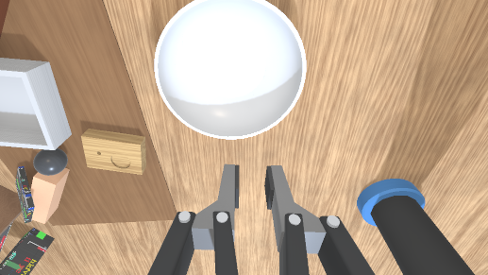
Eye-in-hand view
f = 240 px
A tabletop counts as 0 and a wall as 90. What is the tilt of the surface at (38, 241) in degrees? 90
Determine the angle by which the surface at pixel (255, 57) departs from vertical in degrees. 90
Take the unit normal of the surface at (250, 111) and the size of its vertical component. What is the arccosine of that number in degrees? 36
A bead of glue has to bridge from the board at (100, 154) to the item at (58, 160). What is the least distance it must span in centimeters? 3.0
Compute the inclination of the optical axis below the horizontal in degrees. 55
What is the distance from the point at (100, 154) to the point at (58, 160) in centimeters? 5.9
